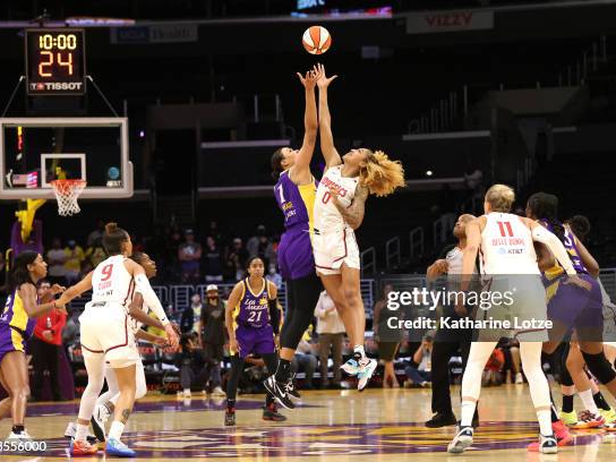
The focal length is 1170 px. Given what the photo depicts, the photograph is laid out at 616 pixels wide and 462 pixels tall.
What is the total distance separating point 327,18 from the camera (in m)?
35.2

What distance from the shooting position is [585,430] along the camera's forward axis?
37.6 ft

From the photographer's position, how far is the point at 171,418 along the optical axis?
48.2 ft

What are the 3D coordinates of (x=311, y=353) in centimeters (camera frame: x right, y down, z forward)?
(7, 227, 2155)

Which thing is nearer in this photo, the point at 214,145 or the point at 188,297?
the point at 188,297

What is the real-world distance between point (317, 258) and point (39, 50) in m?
10.9

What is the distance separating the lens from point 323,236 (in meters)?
9.88

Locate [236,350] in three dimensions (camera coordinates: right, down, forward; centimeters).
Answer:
(-87, 145, 1420)

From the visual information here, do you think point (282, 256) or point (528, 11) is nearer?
point (282, 256)

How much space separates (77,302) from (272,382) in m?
15.7

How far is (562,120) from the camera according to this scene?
35509 mm

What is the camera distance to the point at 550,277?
10455 millimetres

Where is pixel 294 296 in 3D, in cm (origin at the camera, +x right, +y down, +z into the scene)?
(-11, 57, 1020)

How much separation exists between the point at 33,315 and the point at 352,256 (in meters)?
3.14

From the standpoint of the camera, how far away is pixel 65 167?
65.2 feet

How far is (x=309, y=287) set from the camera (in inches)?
399

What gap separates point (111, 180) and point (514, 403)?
7.99 metres

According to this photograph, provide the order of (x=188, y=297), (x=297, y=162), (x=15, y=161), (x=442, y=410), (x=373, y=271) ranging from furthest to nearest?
1. (x=373, y=271)
2. (x=188, y=297)
3. (x=15, y=161)
4. (x=442, y=410)
5. (x=297, y=162)

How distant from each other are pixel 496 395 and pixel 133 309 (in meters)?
8.83

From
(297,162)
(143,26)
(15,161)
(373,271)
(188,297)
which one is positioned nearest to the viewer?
(297,162)

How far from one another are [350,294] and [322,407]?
6613mm

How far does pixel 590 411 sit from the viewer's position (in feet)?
38.5

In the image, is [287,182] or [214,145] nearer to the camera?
[287,182]
